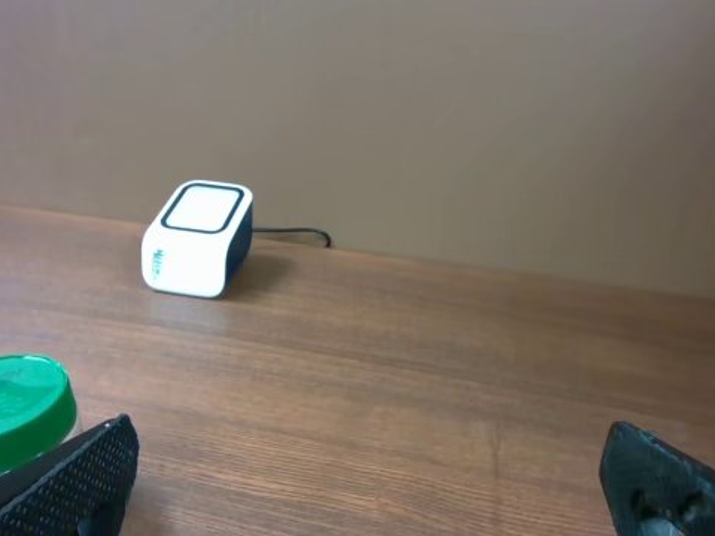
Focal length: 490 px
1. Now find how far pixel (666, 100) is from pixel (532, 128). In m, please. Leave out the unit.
0.141
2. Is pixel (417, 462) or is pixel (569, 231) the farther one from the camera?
pixel (569, 231)
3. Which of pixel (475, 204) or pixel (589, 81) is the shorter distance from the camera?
pixel (589, 81)
